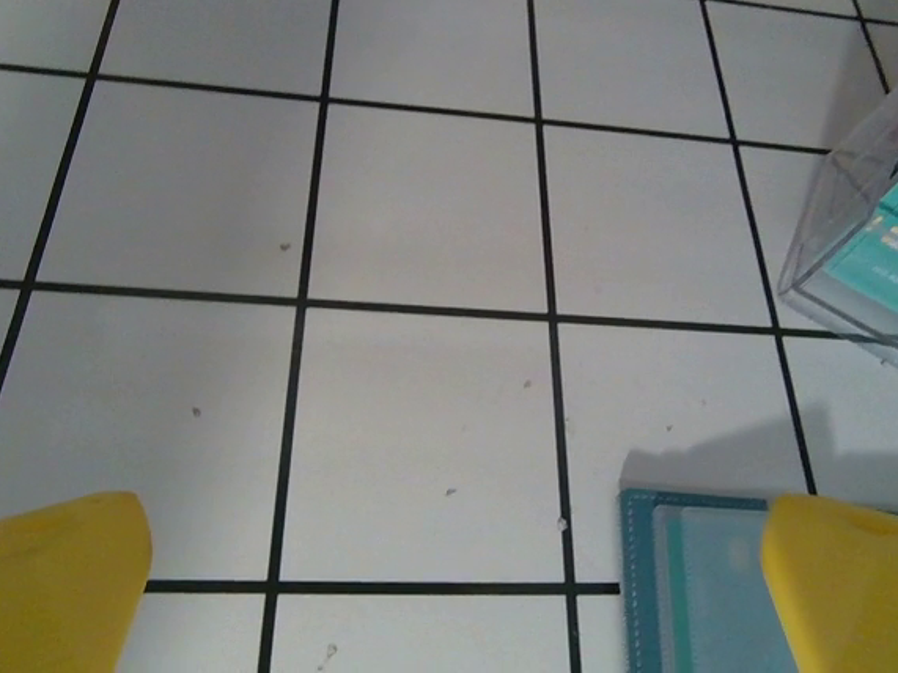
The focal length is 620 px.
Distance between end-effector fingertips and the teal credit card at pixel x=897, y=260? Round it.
around 25 cm
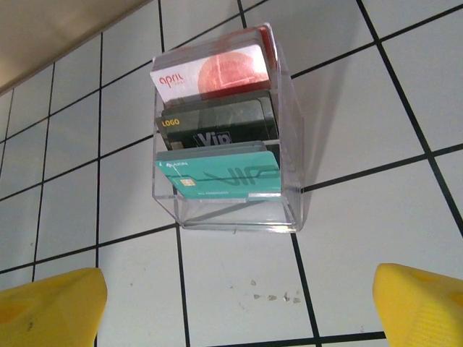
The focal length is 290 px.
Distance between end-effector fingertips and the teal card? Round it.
around 11 cm
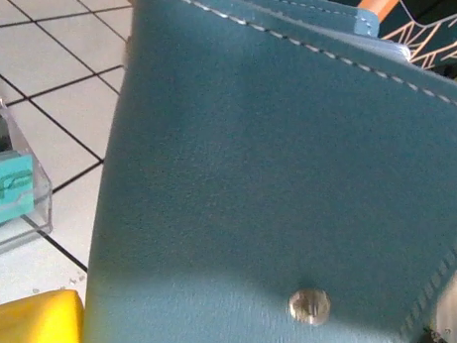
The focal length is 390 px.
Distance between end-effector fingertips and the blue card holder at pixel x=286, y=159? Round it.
around 5 cm
